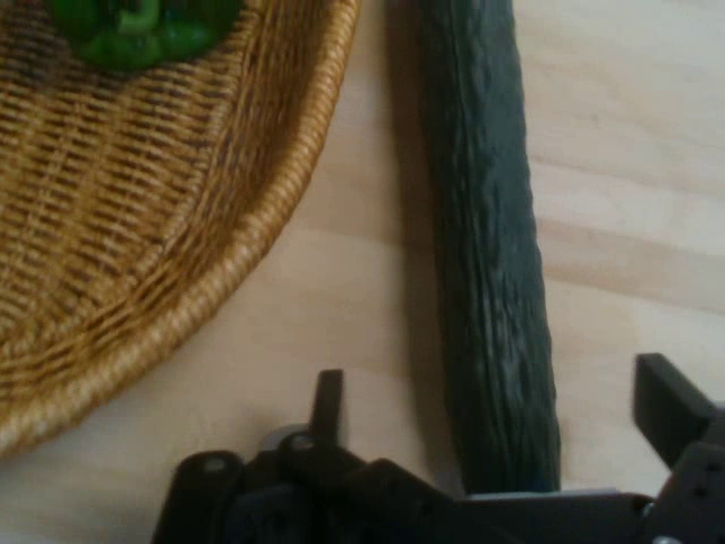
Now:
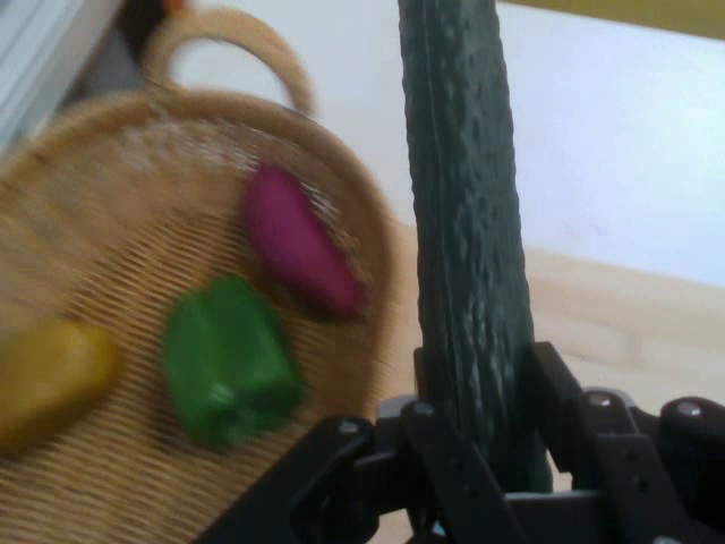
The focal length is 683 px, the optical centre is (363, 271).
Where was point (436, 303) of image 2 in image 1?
moved
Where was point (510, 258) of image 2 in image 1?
moved
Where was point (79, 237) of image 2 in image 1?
out of view
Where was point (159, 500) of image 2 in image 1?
[27, 153]
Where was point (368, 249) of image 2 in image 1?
out of view
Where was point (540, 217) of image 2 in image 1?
out of view
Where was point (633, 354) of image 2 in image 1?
out of view
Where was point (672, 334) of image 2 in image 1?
out of view
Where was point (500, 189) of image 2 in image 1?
moved
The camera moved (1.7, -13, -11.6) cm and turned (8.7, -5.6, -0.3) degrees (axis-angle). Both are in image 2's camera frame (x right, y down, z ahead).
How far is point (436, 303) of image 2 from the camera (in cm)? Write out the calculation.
In image 1: it moved, so can't triangulate
Depth ≈ 17.1 cm
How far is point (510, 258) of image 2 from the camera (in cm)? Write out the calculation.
In image 1: it moved, so can't triangulate
Depth ≈ 17.3 cm
